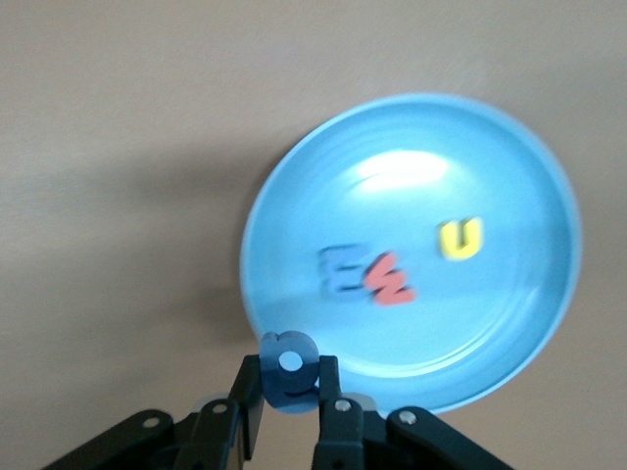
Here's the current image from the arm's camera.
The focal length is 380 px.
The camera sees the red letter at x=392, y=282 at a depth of 237 millimeters.
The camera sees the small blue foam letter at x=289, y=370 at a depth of 148 millimeters.
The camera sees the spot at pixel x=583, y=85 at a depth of 222 millimeters.
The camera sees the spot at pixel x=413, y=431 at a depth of 102 millimeters.
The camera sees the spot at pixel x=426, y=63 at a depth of 218 millimeters.
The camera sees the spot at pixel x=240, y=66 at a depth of 217 millimeters.
